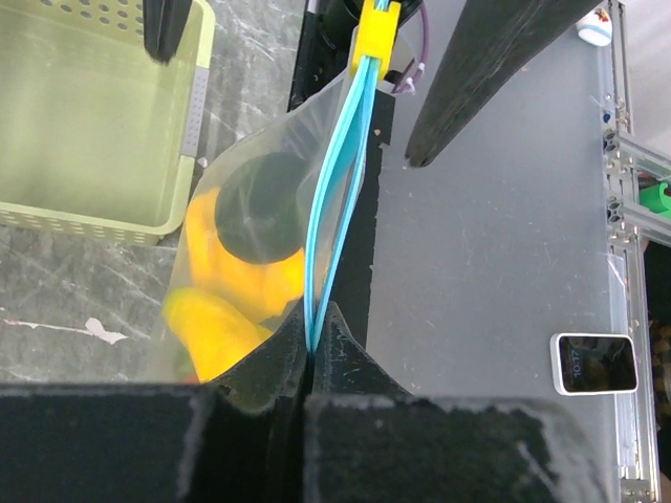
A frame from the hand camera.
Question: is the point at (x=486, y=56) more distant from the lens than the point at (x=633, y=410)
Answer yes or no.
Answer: no

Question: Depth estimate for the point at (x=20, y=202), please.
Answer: 36.4 centimeters

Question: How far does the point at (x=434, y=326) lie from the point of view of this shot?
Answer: 50.2 centimeters

